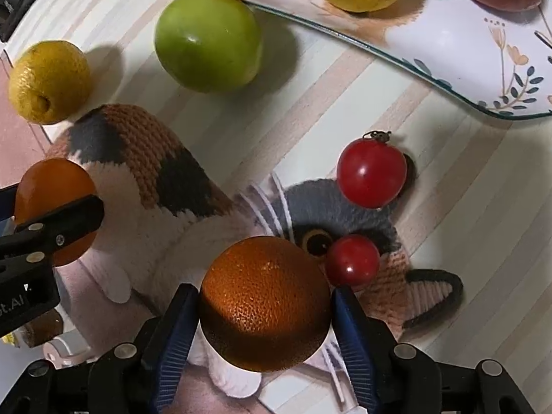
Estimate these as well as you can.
1. I need the width of the dark-skinned round orange near (264,295).
[A] 3.3 inches
[B] 6.0 inches
[C] 1.8 inches
[D] 1.0 inches
[C] 1.8 inches
2. distance camera the green fruit near (209,42)
[A] 2.8 inches
[B] 4.6 inches
[B] 4.6 inches
3. Work out how far the dark-skinned round orange near (264,295) is from the camera's viewpoint.
[A] 6.4 inches
[B] 3.8 inches
[C] 2.2 inches
[D] 10.9 inches
[B] 3.8 inches
